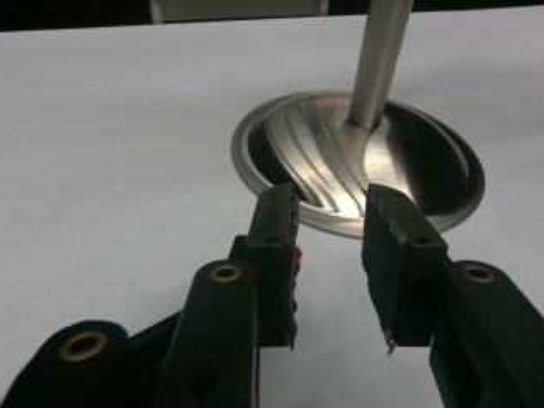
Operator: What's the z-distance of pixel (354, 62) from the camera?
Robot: About 326 millimetres from the camera.
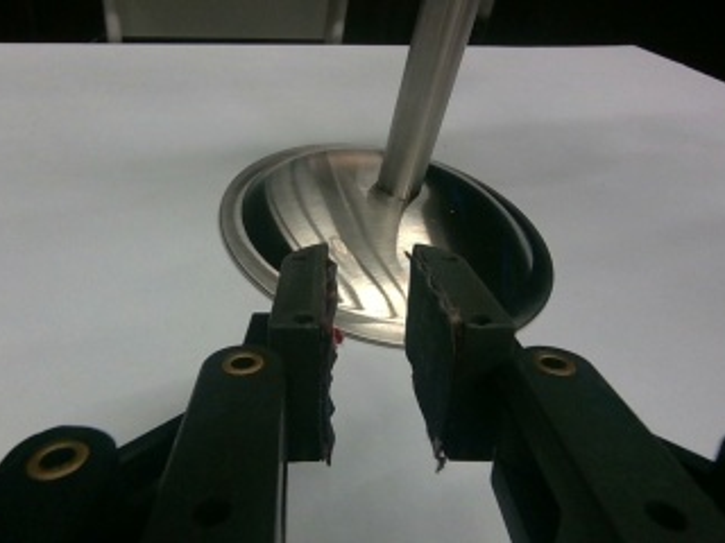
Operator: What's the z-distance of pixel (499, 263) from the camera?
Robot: About 209 millimetres from the camera.
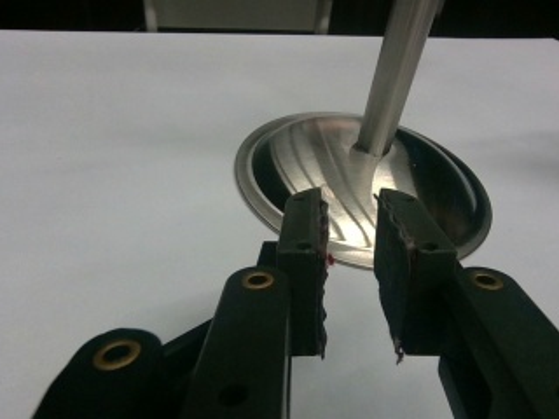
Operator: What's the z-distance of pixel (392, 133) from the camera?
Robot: About 189 millimetres from the camera.
